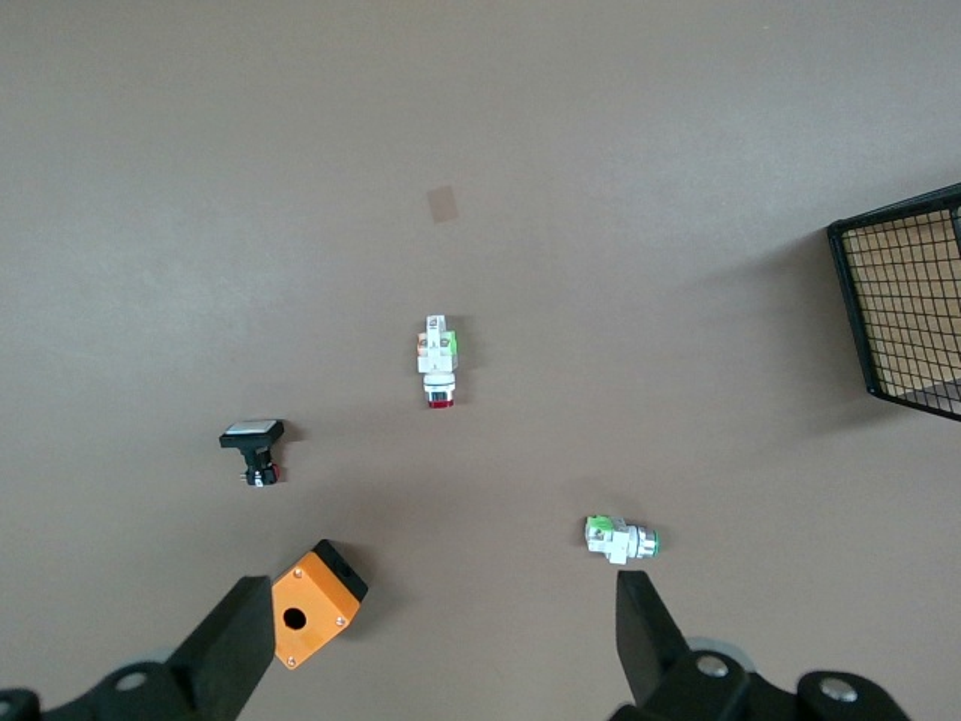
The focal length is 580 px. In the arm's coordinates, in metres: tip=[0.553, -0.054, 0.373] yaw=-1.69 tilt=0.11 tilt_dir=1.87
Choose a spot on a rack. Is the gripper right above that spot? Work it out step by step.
Rack: pixel (906, 302)
Spot straight below the gripper: (515, 379)
Gap right in the image ≈ 0.302 m
Gap up in the image ≈ 0.068 m
Image right, in the arm's axes = (cos(yaw), sin(yaw)) = (cos(-1.69), sin(-1.69)) = (-0.119, -0.993)
Image up, in the arm's axes = (-sin(yaw), cos(yaw)) = (0.993, -0.119)
Move = gap right · image right + gap up · image up = 0.302 · (-0.119, -0.993) + 0.068 · (0.993, -0.119) = (0.032, -0.308) m
New position = tip + move = (0.553, -0.054) + (0.032, -0.308) = (0.585, -0.362) m
Distance to move = √(0.032² + (-0.308)²) = 0.310 m
Lined up (within 0.02 m)? 0.310 ≥ 0.02, so no
